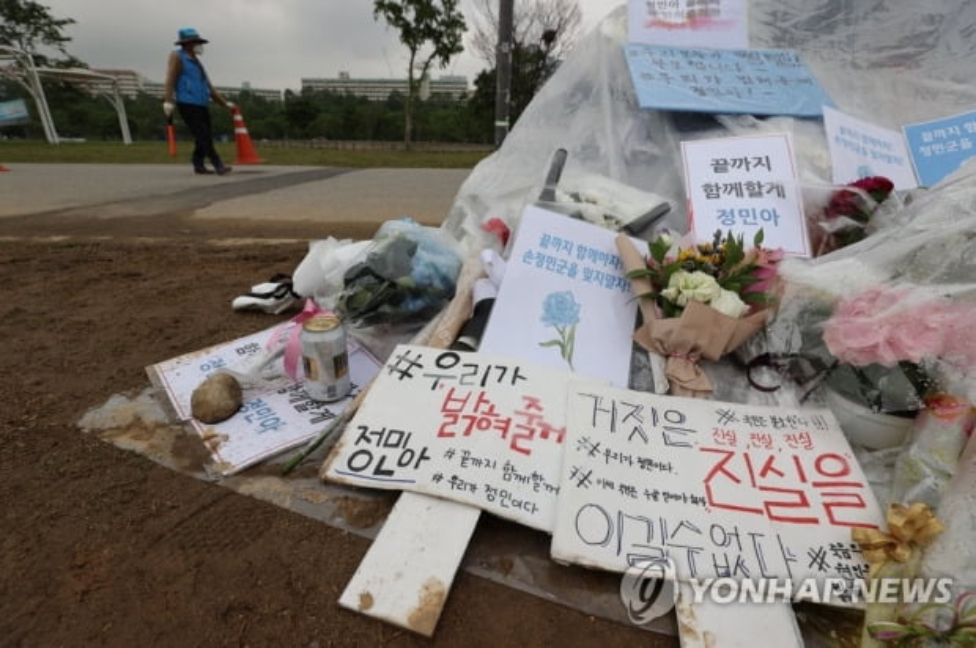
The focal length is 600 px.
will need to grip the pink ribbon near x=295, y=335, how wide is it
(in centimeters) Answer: Approximately 4.0 centimeters.
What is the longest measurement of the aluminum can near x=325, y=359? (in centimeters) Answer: Approximately 12.1 centimeters.
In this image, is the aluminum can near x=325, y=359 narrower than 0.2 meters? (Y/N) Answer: Y.
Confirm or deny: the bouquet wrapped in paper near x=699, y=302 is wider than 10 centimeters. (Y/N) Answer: Y.
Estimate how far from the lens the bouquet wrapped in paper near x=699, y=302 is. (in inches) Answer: Approximately 32.2 inches.
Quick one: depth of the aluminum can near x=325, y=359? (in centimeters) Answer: Approximately 84.0 centimeters.
